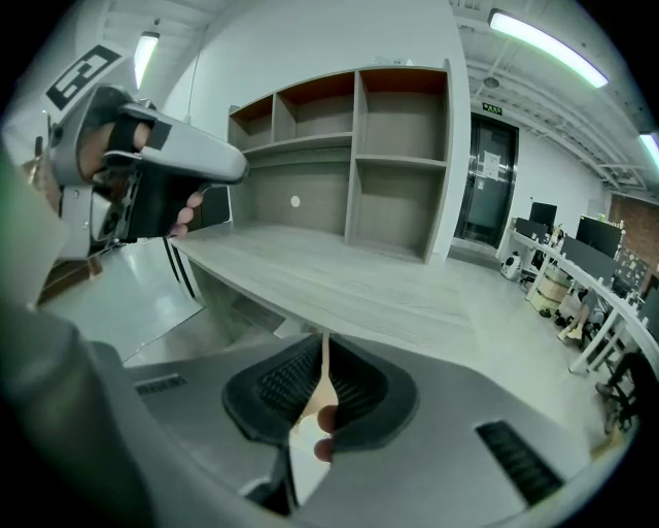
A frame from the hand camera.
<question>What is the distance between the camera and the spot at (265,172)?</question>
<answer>67.4 centimetres</answer>
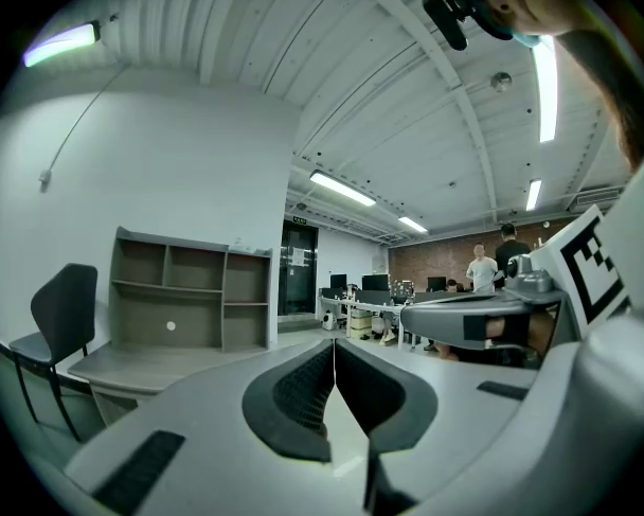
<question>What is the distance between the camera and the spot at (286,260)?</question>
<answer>388.8 centimetres</answer>
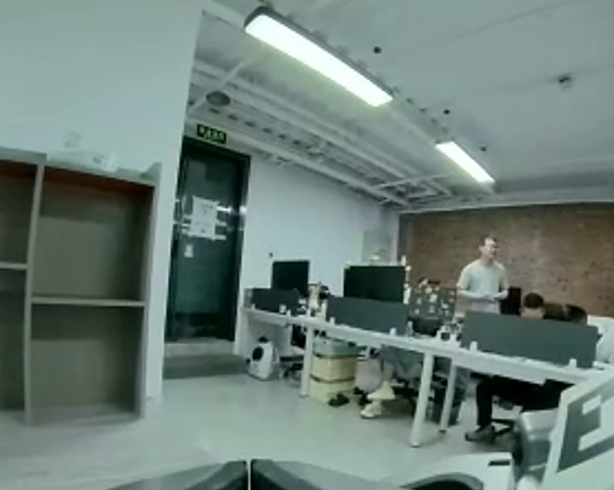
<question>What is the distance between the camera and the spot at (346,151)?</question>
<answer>419.7 centimetres</answer>
